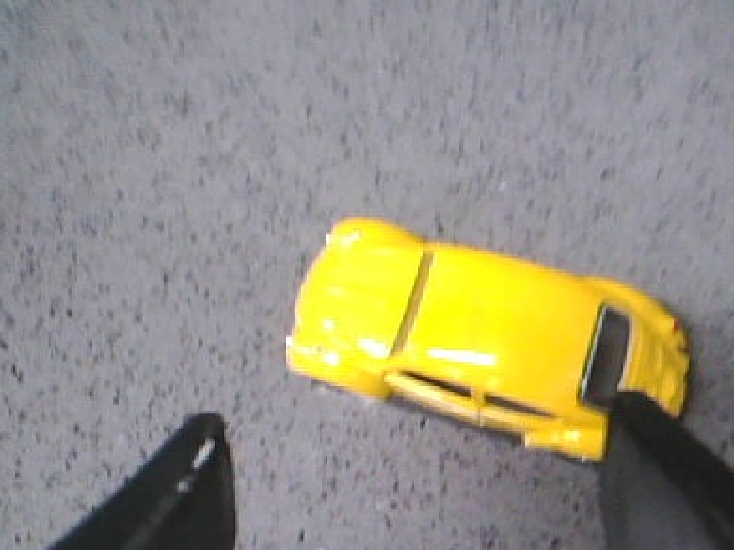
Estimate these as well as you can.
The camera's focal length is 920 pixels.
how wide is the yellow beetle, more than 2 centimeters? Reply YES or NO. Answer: YES
